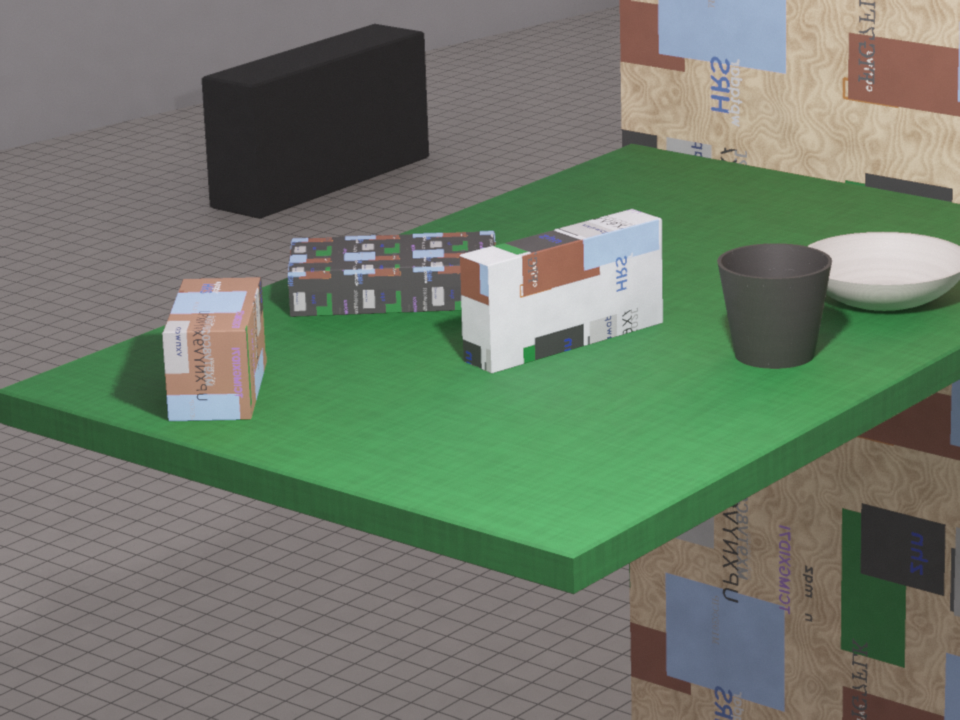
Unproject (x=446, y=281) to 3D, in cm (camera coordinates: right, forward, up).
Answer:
(-2.8, 254.4, 6.6)

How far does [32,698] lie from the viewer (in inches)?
142.50

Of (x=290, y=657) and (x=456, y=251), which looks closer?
(x=456, y=251)

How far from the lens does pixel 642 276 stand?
247.9cm

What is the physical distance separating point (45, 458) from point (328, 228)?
112.8cm

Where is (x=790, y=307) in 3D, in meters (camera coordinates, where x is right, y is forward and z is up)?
(0.242, 2.368, 0.041)

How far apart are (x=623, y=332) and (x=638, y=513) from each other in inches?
14.86

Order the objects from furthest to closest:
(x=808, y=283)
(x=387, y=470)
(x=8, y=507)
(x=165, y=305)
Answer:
1. (x=165, y=305)
2. (x=8, y=507)
3. (x=808, y=283)
4. (x=387, y=470)

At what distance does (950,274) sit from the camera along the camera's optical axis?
248.8 cm

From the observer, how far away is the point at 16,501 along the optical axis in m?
4.206

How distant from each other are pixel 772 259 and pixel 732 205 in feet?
1.238

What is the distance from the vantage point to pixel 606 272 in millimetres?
2453

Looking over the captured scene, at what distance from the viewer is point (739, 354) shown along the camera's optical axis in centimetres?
240.8

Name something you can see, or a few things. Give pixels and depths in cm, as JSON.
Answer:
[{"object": "bowl", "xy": [889, 269], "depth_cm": 258.8}]

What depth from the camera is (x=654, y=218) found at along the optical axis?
2.476m

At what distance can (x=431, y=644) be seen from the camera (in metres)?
3.726

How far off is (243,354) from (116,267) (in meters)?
2.917

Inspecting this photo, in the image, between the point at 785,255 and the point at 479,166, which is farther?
the point at 479,166
